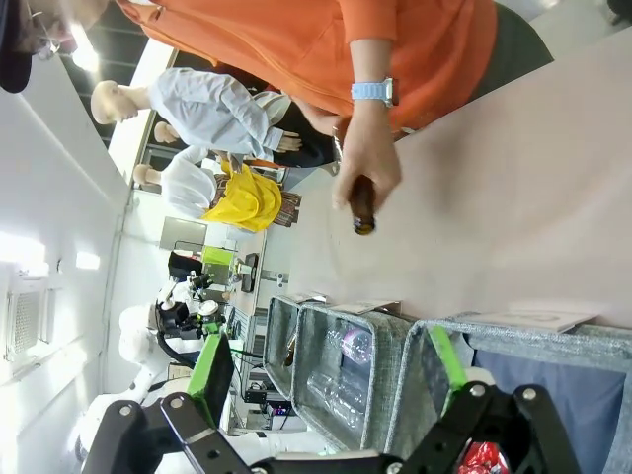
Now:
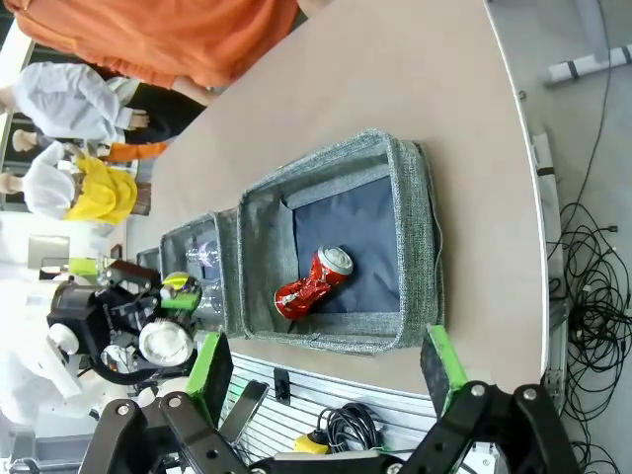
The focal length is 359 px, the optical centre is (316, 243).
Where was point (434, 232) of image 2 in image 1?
out of view
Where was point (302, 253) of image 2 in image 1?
hidden
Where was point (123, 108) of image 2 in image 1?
[273, 128]
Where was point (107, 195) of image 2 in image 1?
[249, 201]
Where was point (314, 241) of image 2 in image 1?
hidden
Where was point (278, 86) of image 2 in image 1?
[475, 162]
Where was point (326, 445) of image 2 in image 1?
out of view
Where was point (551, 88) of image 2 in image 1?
out of view
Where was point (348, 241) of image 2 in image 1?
hidden
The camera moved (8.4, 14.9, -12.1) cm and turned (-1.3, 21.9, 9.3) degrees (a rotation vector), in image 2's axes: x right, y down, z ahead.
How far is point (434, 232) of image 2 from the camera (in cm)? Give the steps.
In image 1: out of view, so can't triangulate
Depth by eye ≈ 35.4 cm
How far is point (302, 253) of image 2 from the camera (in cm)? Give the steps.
In image 1: hidden, so can't triangulate
Depth by eye ≈ 53.9 cm
